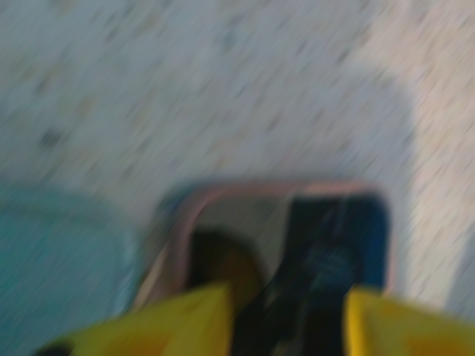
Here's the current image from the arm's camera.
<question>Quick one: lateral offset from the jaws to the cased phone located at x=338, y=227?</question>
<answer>About 15 mm right.</answer>
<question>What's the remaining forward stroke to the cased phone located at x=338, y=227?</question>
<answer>Approx. 28 mm.</answer>
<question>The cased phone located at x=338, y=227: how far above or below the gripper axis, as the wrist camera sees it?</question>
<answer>The cased phone located at x=338, y=227 is 3 mm up.</answer>
